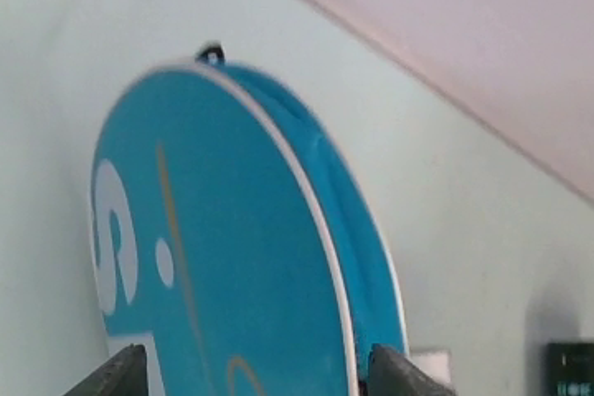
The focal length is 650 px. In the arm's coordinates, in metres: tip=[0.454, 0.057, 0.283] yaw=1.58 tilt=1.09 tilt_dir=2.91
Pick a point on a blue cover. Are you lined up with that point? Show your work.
Blue cover: at (230, 251)
Where the gripper would land if lowered vertically: (81, 376)
Error right in the picture ≈ 0.022 m
Error up in the picture ≈ 0.042 m
Picture right, in the arm's axes = (cos(yaw), sin(yaw)) = (cos(1.58), sin(1.58)) = (-0.009, 1.000)
Picture up, in the arm's axes = (-sin(yaw), cos(yaw)) = (-1.000, -0.009)
Move = error right · picture right + error up · picture up = 0.022 · (-0.009, 1.000) + 0.042 · (-1.000, -0.009) = (-0.042, 0.022) m
Target = tip + move = (0.454, 0.057) + (-0.042, 0.022) = (0.412, 0.079) m
Distance to move = √((-0.042)² + 0.022²) = 0.047 m
Lined up (within 0.02 m)? 0.047 ≥ 0.02, so no
